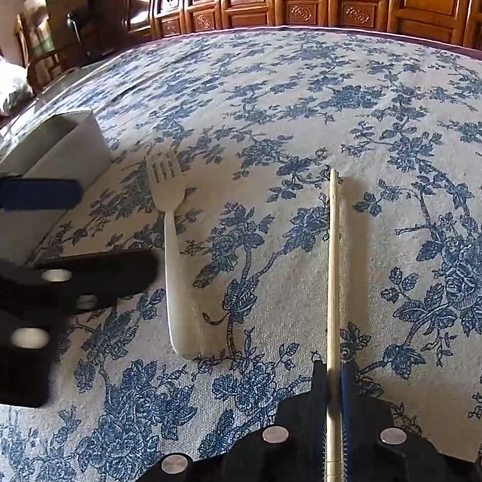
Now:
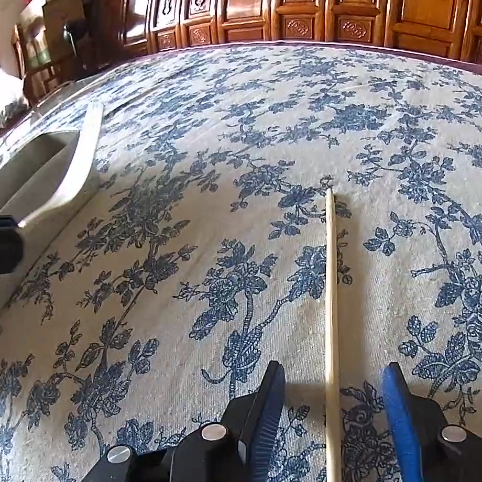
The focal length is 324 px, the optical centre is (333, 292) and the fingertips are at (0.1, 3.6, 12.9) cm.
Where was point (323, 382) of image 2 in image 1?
[312, 323]
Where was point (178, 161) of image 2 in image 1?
[185, 137]
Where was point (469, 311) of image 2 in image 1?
[448, 266]
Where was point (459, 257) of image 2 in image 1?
[441, 219]
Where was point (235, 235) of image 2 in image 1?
[237, 199]
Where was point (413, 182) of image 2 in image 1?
[401, 154]
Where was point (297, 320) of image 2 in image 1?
[290, 269]
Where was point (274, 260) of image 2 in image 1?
[272, 220]
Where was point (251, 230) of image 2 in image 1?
[251, 195]
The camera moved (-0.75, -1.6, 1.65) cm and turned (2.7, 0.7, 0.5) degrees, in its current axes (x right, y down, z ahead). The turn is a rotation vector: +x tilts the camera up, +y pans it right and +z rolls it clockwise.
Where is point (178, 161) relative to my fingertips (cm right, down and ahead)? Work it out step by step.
Same point in image 1: (185, 137)
Lens distortion: too large to triangulate
Depth ≈ 22.2 cm
Right of the camera ≈ -12.4 cm
Down from the camera ≈ -10.6 cm
From the fingertips = (right, down, depth) - fingertips = (-12.4, -10.6, 22.2) - (0.1, 3.6, 12.9) = (-12.5, -14.2, 9.3) cm
Between the fingers? no
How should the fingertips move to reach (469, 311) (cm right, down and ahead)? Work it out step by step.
Same point in image 1: (448, 266)
Lens distortion: too large to triangulate
Depth ≈ 14.8 cm
Right of the camera ≈ 6.7 cm
Down from the camera ≈ 0.9 cm
From the fingertips = (right, down, depth) - fingertips = (6.7, 0.9, 14.8) - (0.1, 3.6, 12.9) = (6.6, -2.7, 1.9) cm
Between the fingers? no
